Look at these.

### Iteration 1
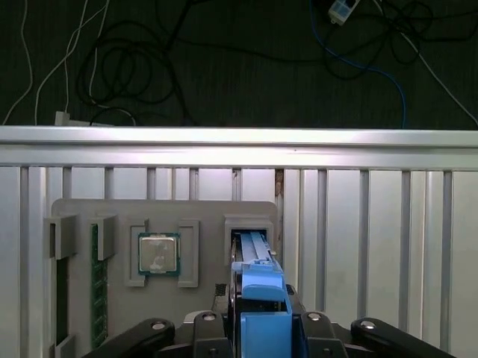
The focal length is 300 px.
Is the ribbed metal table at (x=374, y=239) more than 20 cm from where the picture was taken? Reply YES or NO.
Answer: YES
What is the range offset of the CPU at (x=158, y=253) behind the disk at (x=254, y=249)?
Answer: 7.4 cm
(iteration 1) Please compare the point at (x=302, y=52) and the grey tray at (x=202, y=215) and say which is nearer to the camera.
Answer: the grey tray at (x=202, y=215)

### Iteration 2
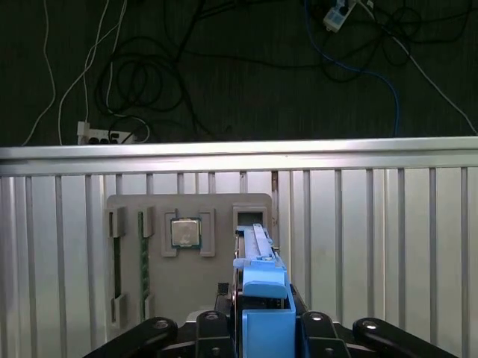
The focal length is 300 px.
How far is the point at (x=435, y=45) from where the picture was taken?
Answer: 118.9 cm
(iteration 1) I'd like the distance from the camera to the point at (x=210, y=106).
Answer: 110.1 cm
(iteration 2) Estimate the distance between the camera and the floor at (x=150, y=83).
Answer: 120.9 cm
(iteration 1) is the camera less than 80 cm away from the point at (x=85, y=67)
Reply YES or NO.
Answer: NO
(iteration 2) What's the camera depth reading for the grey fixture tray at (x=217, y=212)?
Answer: 36.7 cm
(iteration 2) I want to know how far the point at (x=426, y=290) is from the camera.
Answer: 37.3 cm
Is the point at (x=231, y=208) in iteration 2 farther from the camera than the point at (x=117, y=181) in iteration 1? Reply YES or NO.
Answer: YES
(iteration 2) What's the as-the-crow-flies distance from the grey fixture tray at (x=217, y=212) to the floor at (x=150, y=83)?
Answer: 101.2 cm
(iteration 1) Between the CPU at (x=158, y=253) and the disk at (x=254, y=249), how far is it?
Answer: 11.0 cm
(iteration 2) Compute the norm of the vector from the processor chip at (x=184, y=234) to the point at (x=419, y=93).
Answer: 123.8 cm
